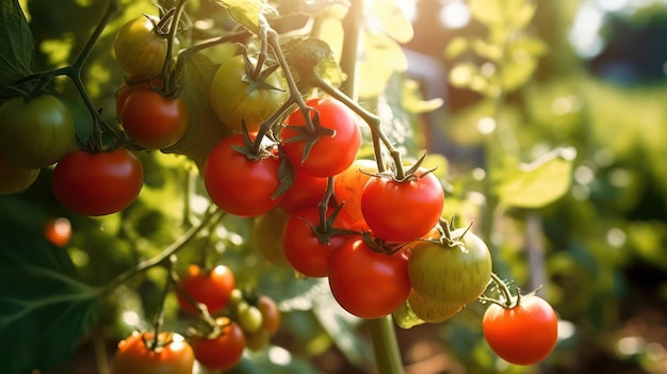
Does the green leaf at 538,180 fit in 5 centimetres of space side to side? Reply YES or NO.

YES

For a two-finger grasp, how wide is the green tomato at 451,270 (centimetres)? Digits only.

3.9

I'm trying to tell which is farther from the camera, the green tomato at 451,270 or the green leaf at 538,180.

green leaf

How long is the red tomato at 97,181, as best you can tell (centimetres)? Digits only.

4.5

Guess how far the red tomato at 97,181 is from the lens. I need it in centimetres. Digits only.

51.4

